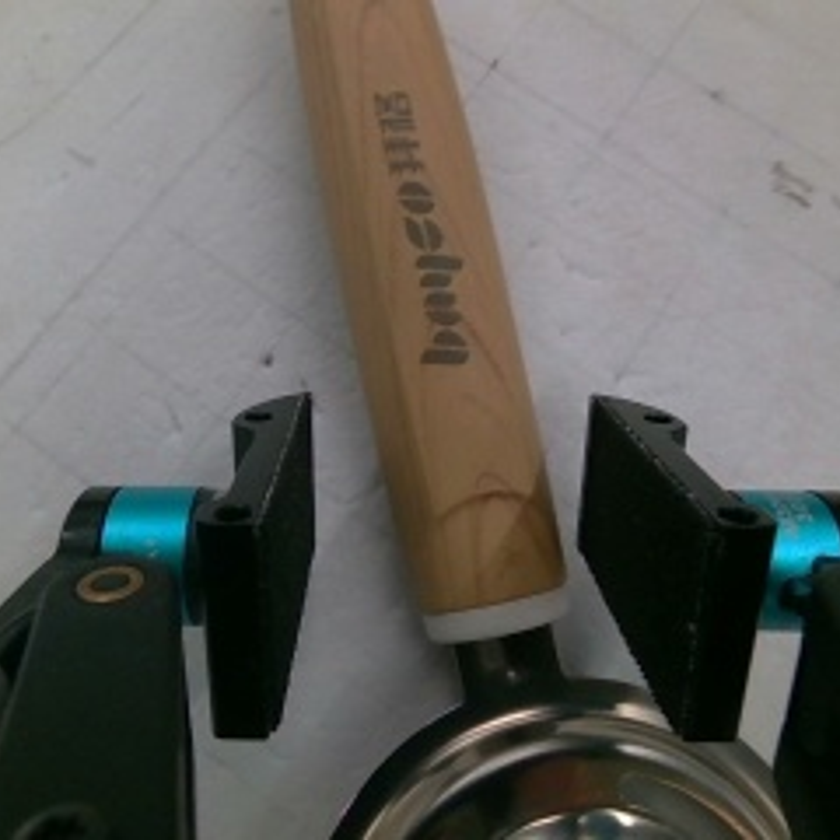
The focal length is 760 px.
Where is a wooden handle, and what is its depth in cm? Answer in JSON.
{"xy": [390, 134], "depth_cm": 10.6}
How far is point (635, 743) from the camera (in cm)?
9.7
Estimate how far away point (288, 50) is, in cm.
13.5
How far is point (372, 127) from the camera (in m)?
0.107
